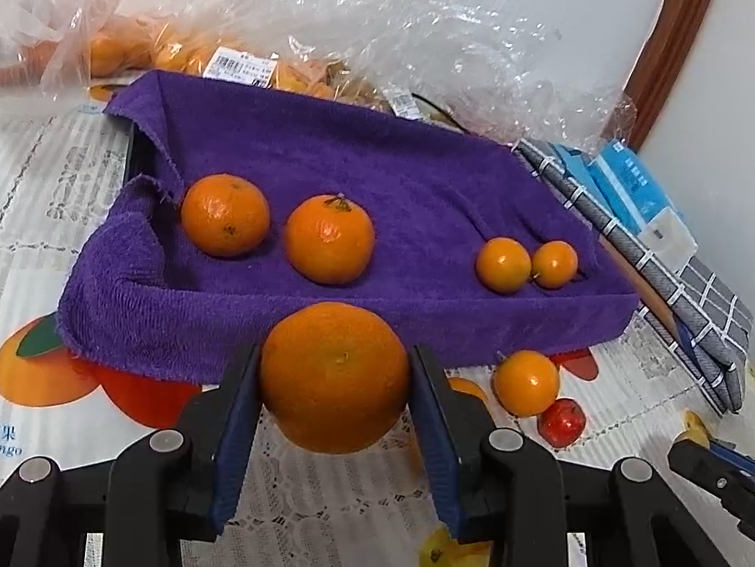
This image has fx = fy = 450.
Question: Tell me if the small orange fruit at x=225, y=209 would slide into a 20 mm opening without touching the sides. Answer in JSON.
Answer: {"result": false}

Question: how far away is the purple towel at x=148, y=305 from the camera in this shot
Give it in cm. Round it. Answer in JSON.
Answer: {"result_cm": 13}

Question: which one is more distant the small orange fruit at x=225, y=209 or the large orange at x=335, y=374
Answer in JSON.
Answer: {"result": "small orange fruit"}

